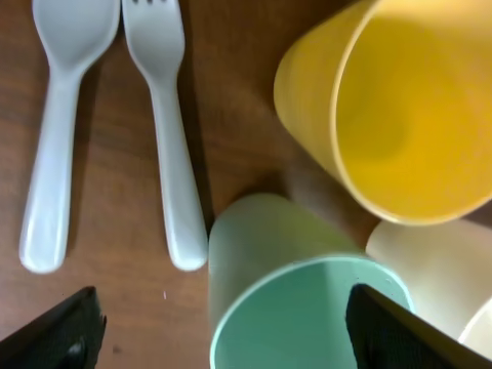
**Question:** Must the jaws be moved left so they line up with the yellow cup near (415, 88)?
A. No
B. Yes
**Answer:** A

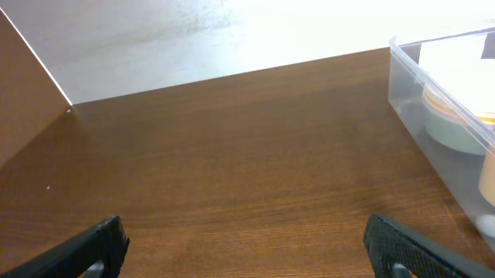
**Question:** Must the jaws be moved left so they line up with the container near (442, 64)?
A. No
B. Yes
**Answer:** A

